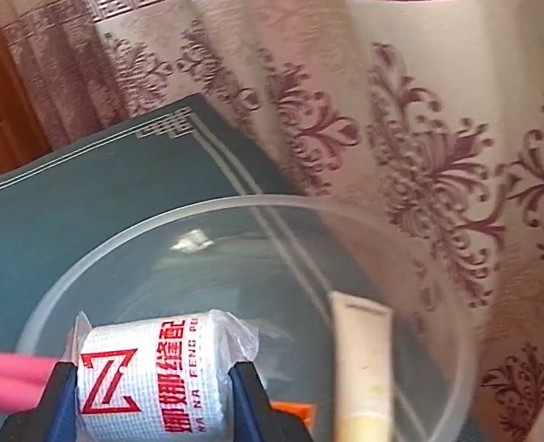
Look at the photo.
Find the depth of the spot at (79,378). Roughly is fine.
It's about 10 centimetres away.
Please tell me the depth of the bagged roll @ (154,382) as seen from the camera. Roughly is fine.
Roughly 10 centimetres.
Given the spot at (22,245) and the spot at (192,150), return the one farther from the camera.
That's the spot at (192,150).
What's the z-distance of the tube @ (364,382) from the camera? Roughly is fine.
That's 19 centimetres.
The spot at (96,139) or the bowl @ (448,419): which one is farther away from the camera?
The spot at (96,139), by depth.
